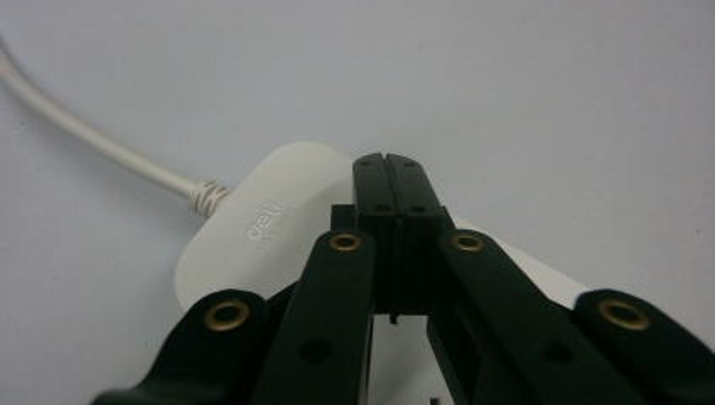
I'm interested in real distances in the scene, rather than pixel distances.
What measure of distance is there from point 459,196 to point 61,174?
6.43 inches

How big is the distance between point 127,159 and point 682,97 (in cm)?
26.4

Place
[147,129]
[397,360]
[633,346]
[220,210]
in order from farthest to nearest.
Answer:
[147,129] → [220,210] → [397,360] → [633,346]

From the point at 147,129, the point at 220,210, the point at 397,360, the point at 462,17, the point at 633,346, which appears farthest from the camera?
the point at 462,17

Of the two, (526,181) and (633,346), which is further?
(526,181)

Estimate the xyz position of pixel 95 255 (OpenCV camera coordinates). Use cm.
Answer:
(-9.5, 2.0, 13.2)

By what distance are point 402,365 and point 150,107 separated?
15.6 cm

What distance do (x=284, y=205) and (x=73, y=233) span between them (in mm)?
88

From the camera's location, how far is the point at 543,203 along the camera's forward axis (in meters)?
0.15

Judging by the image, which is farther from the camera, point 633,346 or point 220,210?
point 220,210

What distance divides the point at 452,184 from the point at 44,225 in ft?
0.53

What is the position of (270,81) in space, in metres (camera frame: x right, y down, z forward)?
(-0.042, -0.059, 0.178)

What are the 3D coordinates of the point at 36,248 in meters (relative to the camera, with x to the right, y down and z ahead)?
(-0.117, 0.017, 0.132)

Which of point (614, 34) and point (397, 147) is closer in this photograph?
point (397, 147)

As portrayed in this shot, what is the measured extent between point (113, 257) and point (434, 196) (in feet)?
0.39

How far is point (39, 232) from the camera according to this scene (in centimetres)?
13.5

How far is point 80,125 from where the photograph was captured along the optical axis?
0.14 m

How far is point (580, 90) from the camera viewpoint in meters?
0.19

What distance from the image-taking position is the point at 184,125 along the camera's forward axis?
0.16m

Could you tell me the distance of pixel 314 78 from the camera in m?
0.18

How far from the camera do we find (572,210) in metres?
0.15

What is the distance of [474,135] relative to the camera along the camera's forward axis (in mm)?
169

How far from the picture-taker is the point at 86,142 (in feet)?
0.46
